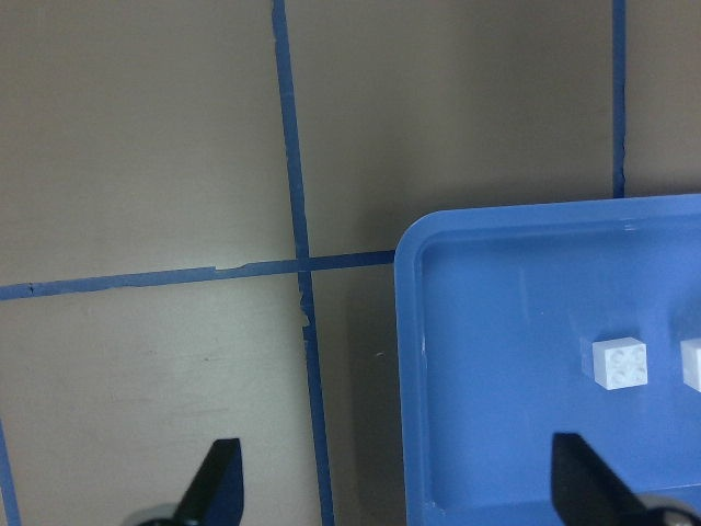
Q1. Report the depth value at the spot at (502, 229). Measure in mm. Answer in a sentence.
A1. Looking through the camera, the spot at (502, 229) is about 357 millimetres away.

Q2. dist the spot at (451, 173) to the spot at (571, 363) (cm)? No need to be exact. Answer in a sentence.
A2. The distance of the spot at (451, 173) from the spot at (571, 363) is about 18 centimetres.

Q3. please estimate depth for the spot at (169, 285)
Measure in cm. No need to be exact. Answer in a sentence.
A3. The camera is separated from the spot at (169, 285) by 37 centimetres.

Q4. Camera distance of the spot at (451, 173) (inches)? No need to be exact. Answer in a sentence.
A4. The camera is separated from the spot at (451, 173) by 15 inches.

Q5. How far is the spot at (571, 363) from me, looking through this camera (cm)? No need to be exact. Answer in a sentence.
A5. From the viewpoint of this photo, the spot at (571, 363) is 40 centimetres away.

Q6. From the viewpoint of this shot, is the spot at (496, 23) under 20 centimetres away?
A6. no

